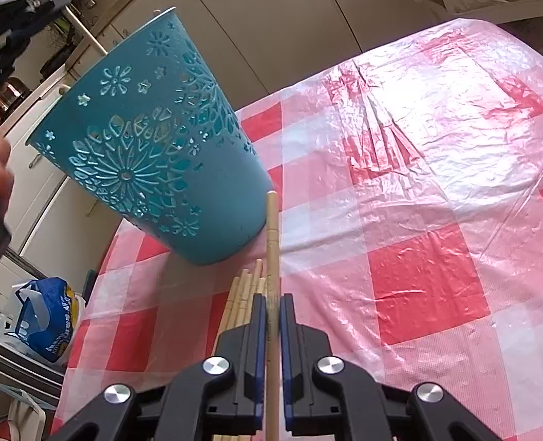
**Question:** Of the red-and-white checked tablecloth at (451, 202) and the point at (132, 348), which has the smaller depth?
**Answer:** The red-and-white checked tablecloth at (451, 202)

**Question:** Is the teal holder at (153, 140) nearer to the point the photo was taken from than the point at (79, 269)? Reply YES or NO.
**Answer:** YES

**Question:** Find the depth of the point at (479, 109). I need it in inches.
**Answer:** 7.3 in

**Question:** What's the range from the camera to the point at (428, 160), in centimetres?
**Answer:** 18.7 cm

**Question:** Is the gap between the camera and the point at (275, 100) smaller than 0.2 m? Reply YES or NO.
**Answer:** NO

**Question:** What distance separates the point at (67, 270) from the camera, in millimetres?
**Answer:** 1087 mm

